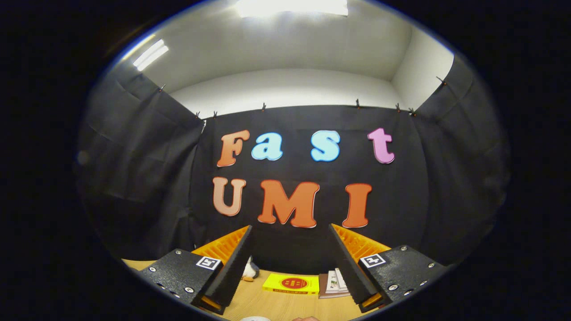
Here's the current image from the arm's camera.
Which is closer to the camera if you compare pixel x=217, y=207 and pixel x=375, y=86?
Pixel x=217, y=207.
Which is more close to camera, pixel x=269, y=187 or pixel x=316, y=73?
Pixel x=269, y=187.
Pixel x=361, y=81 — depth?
About 1.93 metres.
